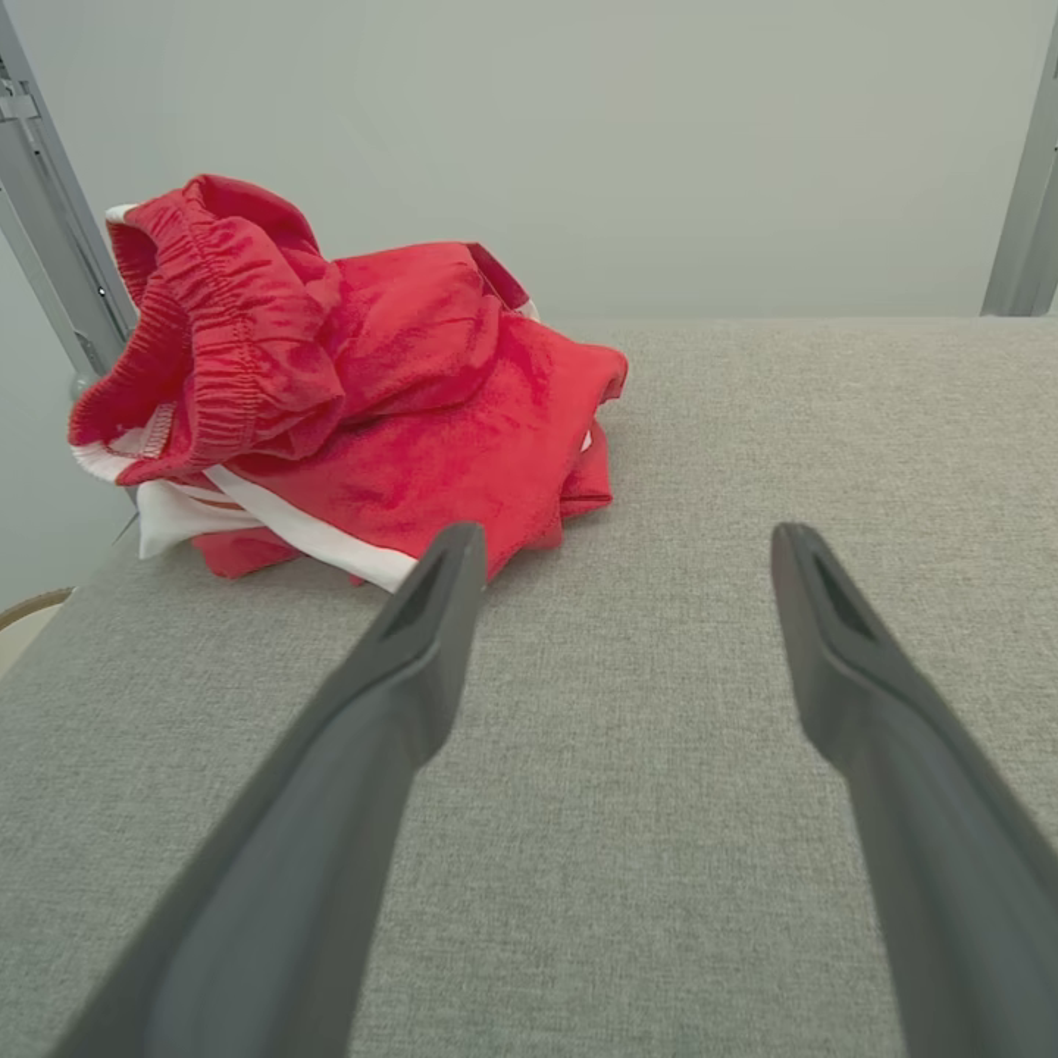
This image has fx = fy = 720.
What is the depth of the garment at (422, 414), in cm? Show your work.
Real size: about 19.0 cm
Edge pixels: (123, 357), (605, 449)
Apparent size = sqrt((605 - 123)^2 + (449 - 357)^2) = 491 px
Depth = focal length * real size / apparent size = 720 * 19.0 / 491 = 27.9 cm
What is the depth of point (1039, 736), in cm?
22.5
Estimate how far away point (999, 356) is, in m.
0.417
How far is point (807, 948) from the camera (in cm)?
18.9
